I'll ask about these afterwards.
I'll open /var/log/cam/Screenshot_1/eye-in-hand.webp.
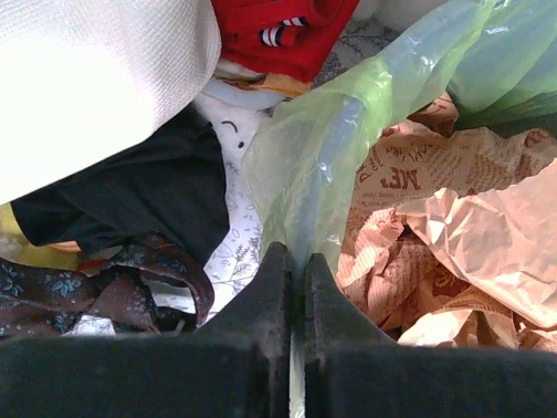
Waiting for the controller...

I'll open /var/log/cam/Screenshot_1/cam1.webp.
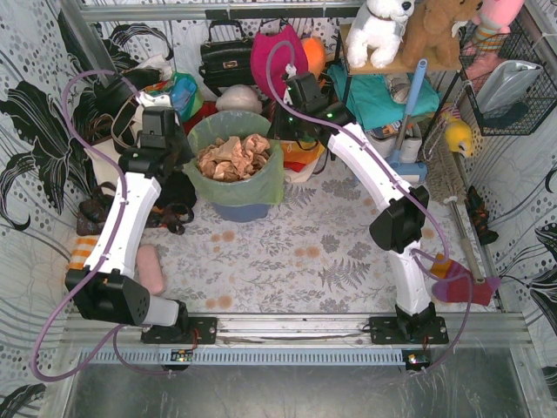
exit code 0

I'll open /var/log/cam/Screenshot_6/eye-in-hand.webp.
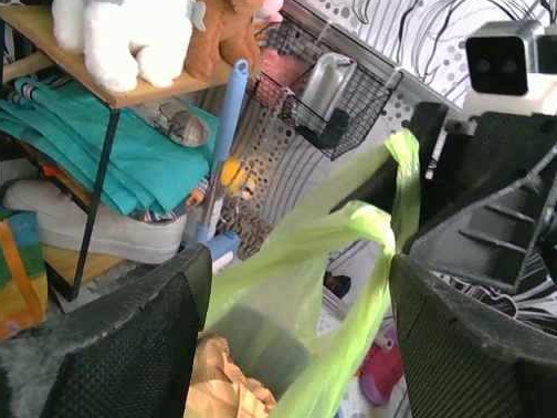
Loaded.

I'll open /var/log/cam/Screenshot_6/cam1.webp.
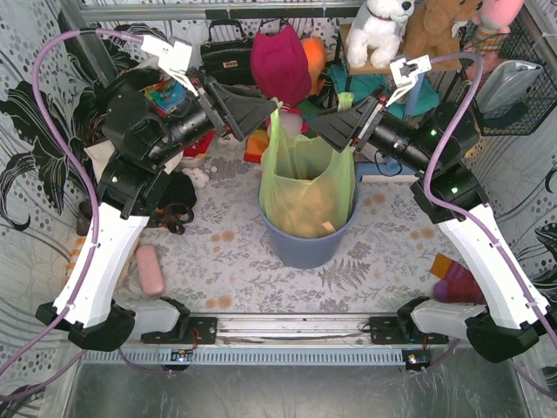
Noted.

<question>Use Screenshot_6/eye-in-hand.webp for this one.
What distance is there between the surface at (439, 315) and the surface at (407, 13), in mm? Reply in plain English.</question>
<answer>The distance is about 754mm.</answer>
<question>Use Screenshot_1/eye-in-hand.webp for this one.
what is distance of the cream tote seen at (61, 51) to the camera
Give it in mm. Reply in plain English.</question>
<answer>I'd say 264mm.</answer>
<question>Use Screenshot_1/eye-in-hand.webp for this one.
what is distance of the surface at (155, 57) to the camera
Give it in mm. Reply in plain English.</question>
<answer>It's about 244mm away.</answer>
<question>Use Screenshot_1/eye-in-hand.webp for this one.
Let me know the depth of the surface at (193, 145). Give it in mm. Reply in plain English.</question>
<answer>350mm, roughly.</answer>
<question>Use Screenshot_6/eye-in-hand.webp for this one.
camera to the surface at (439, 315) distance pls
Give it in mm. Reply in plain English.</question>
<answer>93mm.</answer>
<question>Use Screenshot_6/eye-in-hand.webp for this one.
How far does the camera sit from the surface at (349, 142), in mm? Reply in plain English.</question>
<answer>About 824mm from the camera.</answer>
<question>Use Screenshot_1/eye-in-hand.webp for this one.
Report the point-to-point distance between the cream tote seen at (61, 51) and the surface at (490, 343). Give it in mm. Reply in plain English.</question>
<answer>Around 284mm.</answer>
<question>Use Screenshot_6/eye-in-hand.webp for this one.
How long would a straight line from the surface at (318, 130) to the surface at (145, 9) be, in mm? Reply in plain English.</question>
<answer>Straight line: 354mm.</answer>
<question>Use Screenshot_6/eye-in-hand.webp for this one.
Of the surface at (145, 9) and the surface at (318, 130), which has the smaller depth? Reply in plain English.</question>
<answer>The nearer one is the surface at (145, 9).</answer>
